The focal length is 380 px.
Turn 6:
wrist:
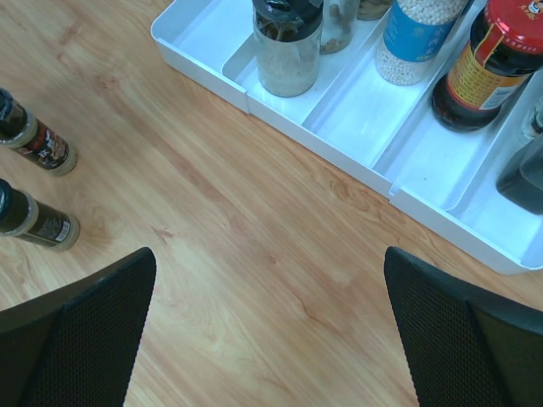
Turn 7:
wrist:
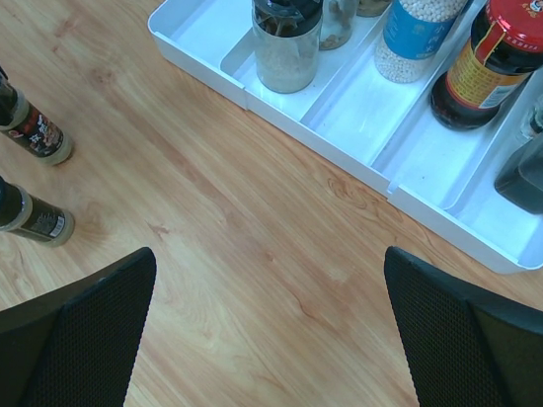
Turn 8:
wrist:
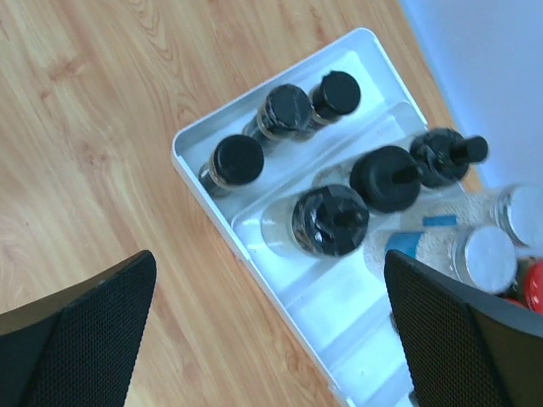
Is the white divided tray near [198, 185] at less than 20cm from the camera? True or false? false
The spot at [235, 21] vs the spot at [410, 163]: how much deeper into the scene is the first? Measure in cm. 8.5
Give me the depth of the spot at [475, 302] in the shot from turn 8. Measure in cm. 9.1
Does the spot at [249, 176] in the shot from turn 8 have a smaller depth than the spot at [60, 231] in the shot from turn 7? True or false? true
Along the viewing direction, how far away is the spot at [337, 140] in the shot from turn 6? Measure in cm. 39.8
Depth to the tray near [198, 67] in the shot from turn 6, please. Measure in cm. 38.8
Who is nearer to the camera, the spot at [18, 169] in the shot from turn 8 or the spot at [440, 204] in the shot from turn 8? spot at [18, 169] in the shot from turn 8
